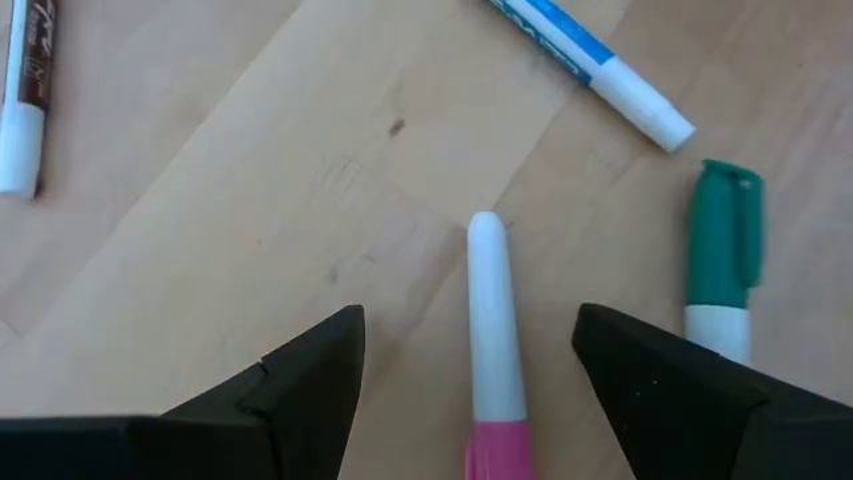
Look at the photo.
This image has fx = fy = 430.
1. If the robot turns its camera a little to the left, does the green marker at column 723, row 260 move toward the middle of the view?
no
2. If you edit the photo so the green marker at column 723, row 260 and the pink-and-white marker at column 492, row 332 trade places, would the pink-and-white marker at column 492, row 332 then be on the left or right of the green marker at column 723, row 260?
right
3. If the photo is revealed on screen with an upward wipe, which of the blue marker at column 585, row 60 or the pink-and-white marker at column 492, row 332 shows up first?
the pink-and-white marker
